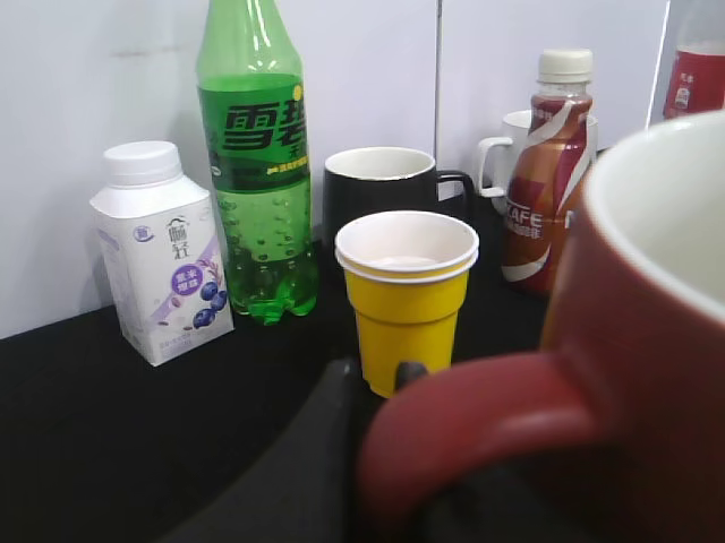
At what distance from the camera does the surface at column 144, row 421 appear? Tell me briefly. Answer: Around 286 mm.
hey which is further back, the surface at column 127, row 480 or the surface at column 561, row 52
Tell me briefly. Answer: That would be the surface at column 561, row 52.
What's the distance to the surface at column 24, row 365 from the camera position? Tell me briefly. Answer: Around 331 mm.
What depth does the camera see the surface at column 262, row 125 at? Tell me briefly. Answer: Approximately 311 mm.
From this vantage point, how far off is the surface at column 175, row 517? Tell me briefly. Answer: Around 233 mm.
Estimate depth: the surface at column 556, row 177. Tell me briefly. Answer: It's roughly 356 mm from the lens.
